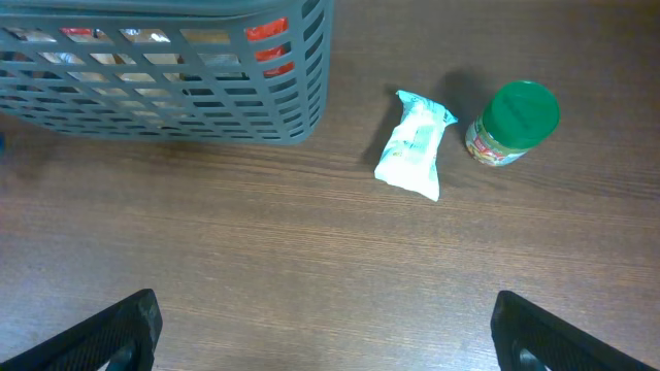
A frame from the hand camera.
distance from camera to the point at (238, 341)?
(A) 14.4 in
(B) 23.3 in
A

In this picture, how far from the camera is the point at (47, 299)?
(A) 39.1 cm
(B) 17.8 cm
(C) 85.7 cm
A

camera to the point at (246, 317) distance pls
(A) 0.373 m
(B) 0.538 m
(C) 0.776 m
A

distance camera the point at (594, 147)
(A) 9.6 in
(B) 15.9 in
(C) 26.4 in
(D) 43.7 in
B

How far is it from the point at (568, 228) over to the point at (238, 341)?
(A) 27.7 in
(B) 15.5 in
B

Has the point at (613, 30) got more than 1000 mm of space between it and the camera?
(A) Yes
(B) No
B

